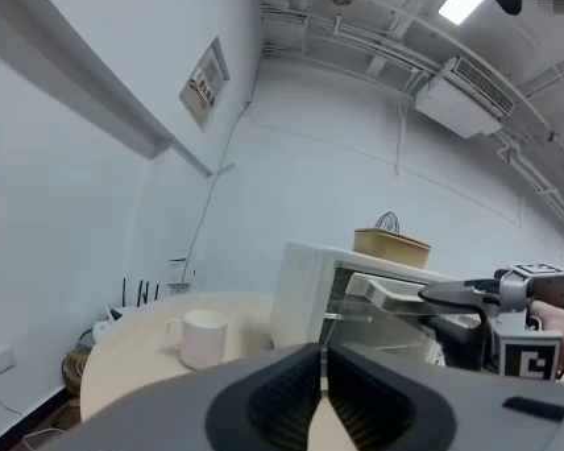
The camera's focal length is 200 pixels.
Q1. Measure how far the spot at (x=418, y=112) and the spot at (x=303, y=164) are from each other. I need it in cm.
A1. 167

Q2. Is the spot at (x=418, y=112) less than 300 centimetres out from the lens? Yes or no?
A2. Yes

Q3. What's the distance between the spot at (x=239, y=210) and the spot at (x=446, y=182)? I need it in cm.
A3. 239

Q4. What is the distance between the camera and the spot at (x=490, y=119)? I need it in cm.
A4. 132

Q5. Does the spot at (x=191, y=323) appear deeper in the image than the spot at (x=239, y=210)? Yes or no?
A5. No

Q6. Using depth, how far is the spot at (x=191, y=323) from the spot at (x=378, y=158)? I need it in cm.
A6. 220

